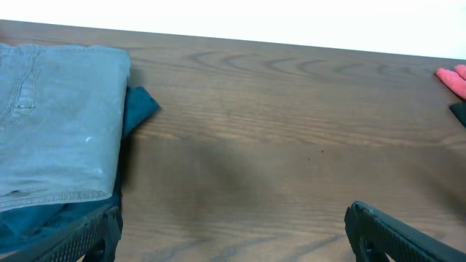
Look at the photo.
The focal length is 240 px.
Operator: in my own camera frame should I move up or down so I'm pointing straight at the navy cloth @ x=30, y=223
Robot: down
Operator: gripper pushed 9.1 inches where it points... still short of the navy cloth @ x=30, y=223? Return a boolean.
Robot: false
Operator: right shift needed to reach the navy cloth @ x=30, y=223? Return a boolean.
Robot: false
